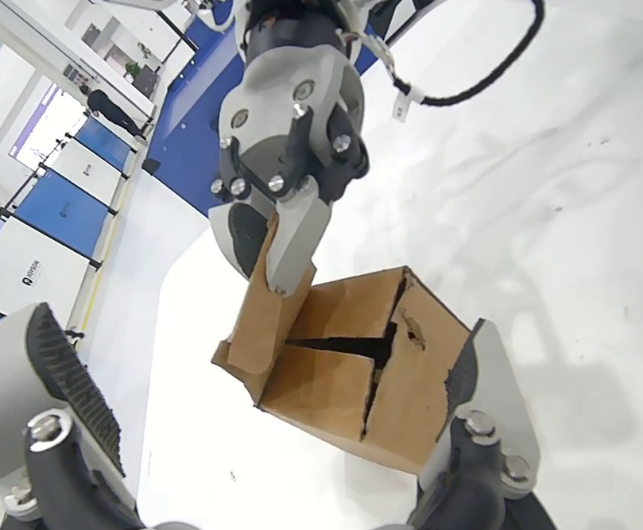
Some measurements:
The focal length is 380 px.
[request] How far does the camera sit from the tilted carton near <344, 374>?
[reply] Somewhere near 17.2 cm.
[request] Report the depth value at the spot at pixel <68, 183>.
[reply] About 473.5 cm.
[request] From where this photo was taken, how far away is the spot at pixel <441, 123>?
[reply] It's 38.4 cm away.
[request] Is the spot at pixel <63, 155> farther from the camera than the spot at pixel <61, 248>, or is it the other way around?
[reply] The farther one is the spot at pixel <63, 155>.
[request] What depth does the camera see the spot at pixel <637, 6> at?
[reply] The camera is 130.6 cm from the spot at pixel <637, 6>.
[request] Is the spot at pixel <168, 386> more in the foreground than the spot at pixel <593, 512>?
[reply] No.
